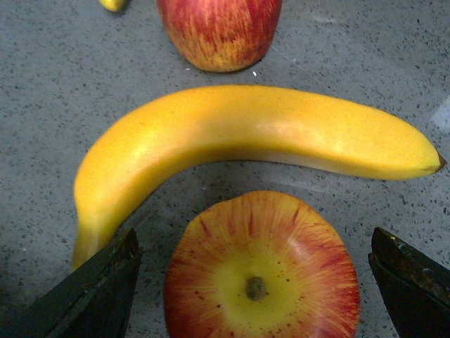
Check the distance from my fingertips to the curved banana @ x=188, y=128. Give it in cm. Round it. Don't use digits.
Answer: six centimetres
